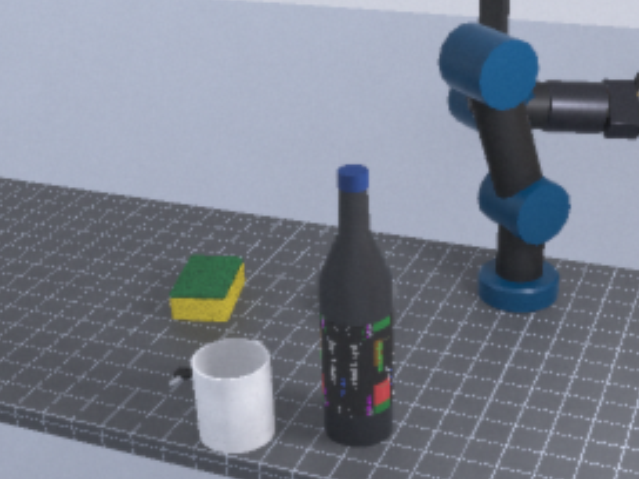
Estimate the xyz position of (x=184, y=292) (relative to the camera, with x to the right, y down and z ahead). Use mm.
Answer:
(-173, 68, 1385)

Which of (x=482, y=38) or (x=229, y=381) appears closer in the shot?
(x=229, y=381)

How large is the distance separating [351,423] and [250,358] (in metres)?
0.136

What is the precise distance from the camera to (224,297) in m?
1.373

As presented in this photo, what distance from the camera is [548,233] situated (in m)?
1.348

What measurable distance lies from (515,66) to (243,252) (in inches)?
20.59

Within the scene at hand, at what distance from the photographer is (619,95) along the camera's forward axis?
144.1 cm

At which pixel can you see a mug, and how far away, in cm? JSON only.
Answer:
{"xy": [233, 402], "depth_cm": 110.7}

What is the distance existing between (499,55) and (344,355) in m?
0.385

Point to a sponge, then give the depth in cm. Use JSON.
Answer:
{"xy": [207, 287], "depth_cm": 139.4}

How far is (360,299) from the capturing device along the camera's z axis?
3.472 feet

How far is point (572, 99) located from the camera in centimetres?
141.0

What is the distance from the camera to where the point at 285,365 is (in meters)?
1.291

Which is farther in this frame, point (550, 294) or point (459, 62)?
point (550, 294)

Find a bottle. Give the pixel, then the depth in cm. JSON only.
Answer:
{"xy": [355, 322], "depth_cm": 106.9}

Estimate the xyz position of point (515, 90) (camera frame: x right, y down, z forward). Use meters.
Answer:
(0.223, -0.169, 1.240)

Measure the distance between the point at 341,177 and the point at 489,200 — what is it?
0.385m

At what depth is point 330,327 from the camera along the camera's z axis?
3.559 ft

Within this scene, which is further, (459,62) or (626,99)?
(626,99)

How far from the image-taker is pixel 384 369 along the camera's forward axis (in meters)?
1.107
